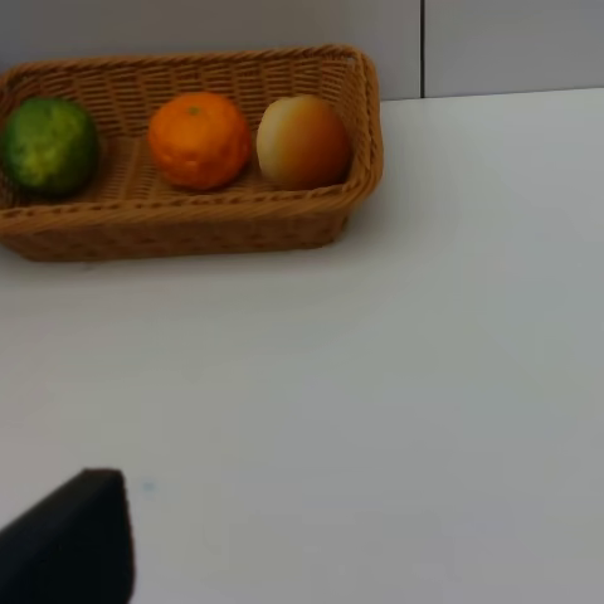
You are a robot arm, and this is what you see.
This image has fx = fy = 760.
Work out how far left or right the light basket @ 170,229 is from the claw. Give it in millimeters. Answer in JSON. Positive means right.
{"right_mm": -143}
distance camera the light basket @ 170,229
Give it in millimeters. Answer in JSON.
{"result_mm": 507}
